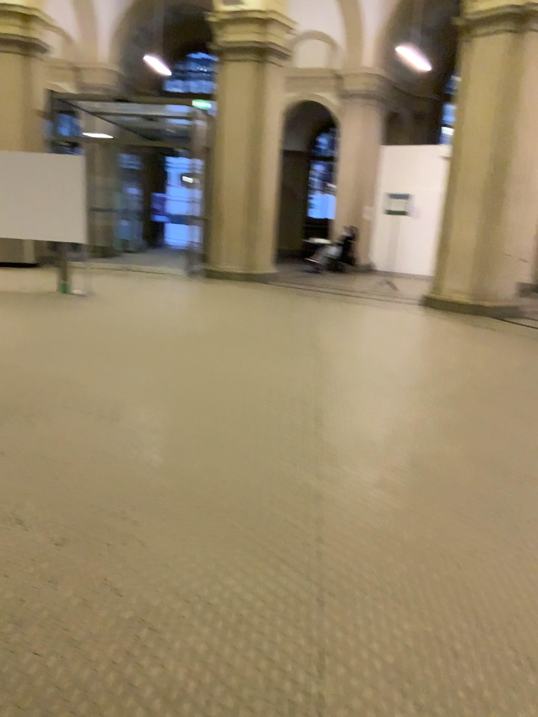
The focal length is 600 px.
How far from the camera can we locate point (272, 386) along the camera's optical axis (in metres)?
4.69

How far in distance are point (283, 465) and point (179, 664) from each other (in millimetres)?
1547

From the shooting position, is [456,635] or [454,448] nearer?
[456,635]

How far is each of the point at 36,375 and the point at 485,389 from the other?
3.56 metres

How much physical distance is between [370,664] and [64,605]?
1.03 metres

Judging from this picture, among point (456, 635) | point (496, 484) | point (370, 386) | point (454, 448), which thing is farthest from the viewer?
point (370, 386)

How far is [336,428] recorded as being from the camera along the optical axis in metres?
3.87

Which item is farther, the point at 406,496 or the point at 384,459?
the point at 384,459

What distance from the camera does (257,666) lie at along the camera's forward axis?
70.9 inches

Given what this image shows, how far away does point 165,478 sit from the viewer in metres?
3.02

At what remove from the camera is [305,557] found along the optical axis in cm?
239

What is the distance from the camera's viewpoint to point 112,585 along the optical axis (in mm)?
2137

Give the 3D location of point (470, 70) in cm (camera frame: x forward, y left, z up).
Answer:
(310, -105, 146)

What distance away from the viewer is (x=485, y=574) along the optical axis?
7.70 feet

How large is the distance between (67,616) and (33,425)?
6.02ft

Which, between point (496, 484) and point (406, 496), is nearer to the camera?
point (406, 496)

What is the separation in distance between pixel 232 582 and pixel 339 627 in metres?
0.42

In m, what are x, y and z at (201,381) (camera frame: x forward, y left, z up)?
(4.72, 0.52, -0.24)

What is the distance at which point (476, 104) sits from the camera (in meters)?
3.17

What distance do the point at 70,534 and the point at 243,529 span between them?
28.3 inches

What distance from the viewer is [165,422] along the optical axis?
380cm

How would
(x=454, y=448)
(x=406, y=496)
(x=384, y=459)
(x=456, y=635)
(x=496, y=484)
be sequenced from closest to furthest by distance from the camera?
1. (x=456, y=635)
2. (x=406, y=496)
3. (x=496, y=484)
4. (x=384, y=459)
5. (x=454, y=448)

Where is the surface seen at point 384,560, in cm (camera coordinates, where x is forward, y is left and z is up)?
(240, -47, -84)
